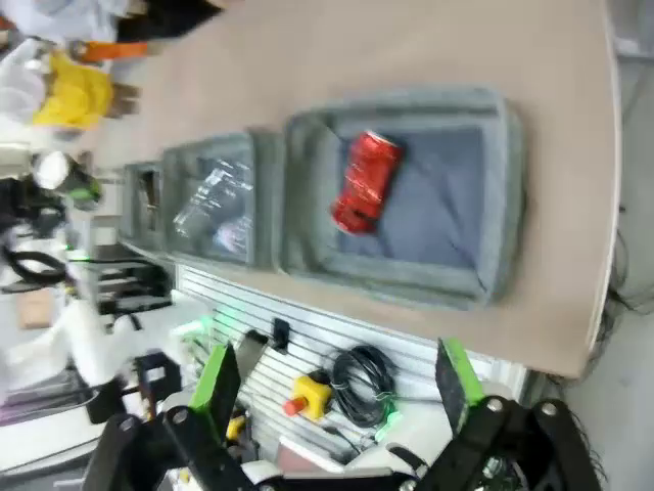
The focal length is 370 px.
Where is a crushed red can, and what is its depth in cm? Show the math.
Pixel: (375, 155)
Endpoints: (348, 231), (382, 137)
Apparent size = √((382 − 348)² + (231 − 137)²) = 100 px
True size ≈ 12.1 cm
Depth = focal length × true size / apparent size = 370 × 12.1 / 100 = 44.8 cm
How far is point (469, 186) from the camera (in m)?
0.387
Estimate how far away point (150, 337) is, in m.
0.988
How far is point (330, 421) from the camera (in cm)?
75.3
